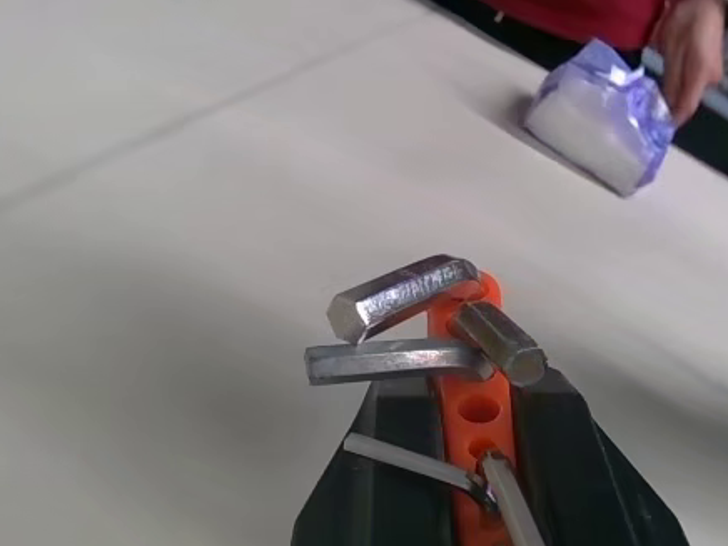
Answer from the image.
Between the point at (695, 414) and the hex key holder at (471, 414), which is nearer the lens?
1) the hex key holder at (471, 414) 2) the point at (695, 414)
1

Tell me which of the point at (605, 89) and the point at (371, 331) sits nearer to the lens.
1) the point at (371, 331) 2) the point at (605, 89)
1

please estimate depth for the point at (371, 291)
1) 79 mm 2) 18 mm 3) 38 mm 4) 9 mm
1

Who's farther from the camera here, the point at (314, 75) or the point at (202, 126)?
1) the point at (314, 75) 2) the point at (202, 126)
1

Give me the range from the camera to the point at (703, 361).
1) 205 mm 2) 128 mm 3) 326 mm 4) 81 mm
3

